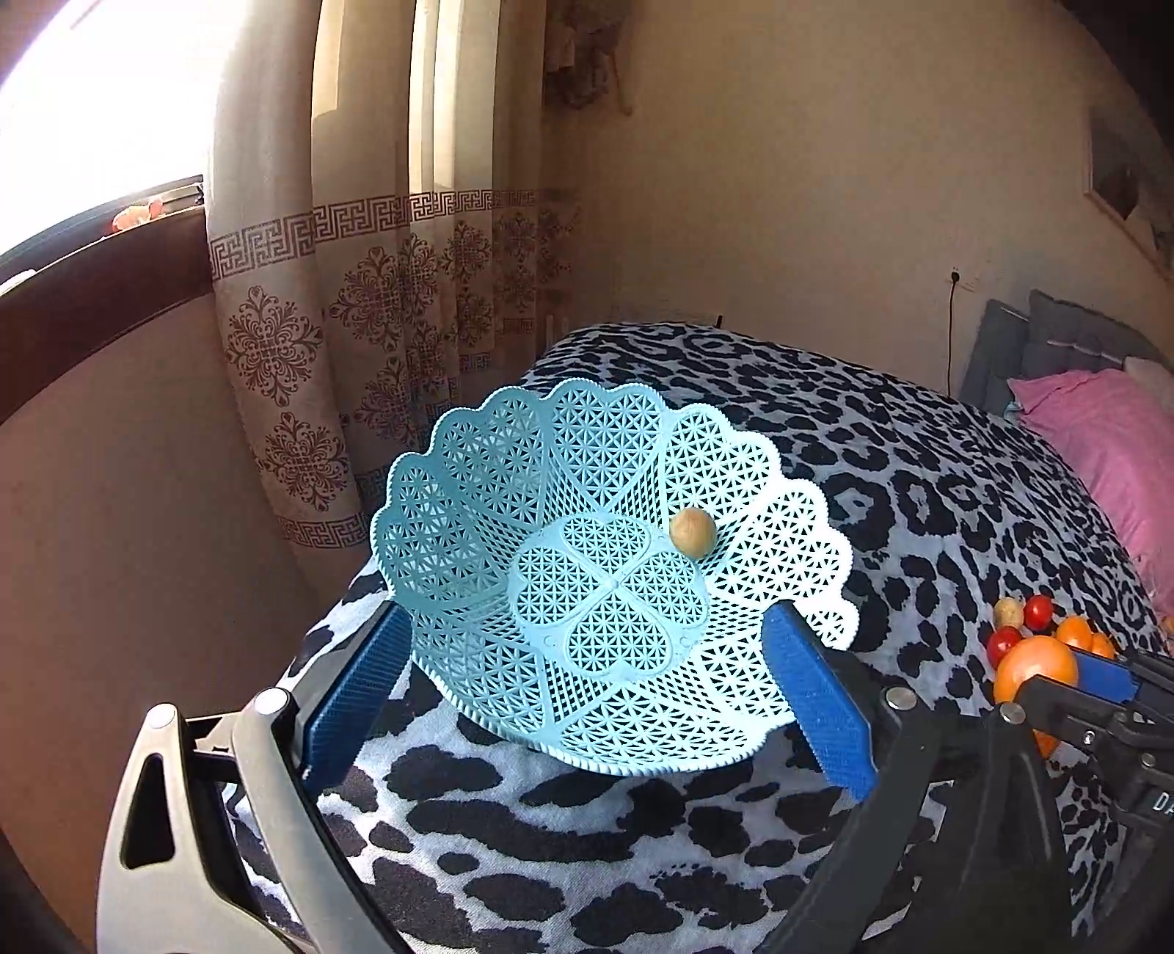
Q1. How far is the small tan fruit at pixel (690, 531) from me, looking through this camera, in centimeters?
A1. approximately 23.7 centimeters

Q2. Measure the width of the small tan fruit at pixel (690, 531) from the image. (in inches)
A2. approximately 1.1 inches

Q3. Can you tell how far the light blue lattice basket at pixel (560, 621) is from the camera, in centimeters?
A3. approximately 20.8 centimeters

